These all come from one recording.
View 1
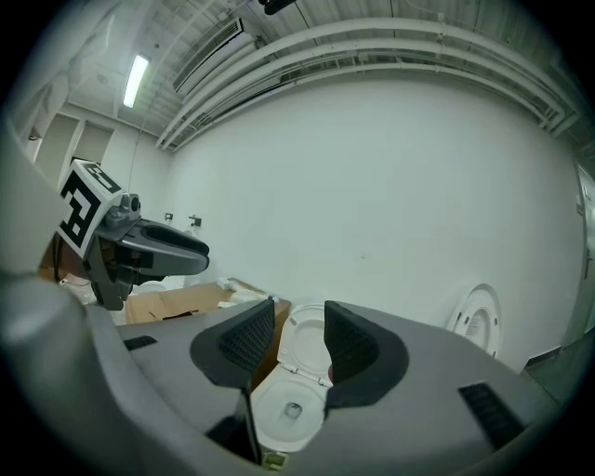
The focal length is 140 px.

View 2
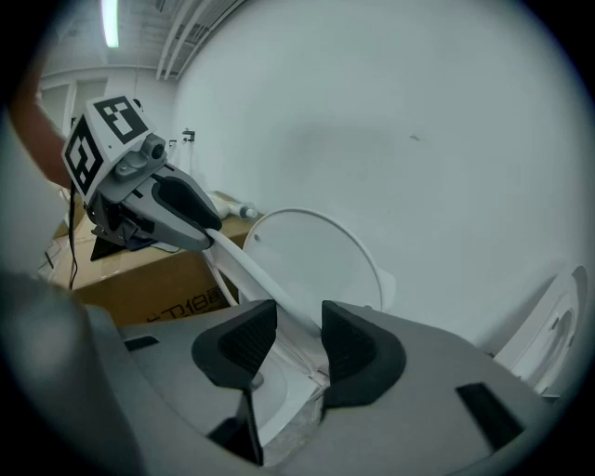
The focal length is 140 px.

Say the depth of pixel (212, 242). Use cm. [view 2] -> 14.8 centimetres
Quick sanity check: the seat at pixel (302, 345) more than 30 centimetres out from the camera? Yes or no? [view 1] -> Yes
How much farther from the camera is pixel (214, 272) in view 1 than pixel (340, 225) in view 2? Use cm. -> 105.8 centimetres
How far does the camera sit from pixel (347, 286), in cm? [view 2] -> 22.2 centimetres
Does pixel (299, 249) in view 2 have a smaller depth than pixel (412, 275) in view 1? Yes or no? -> Yes
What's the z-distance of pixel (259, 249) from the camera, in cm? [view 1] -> 105.3 centimetres
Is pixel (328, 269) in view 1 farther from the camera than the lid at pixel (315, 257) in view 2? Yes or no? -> Yes
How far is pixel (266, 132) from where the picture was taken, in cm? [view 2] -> 51.4 centimetres
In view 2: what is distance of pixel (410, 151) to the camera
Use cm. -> 27.1 centimetres
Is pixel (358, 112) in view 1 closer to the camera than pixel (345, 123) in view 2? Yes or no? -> No
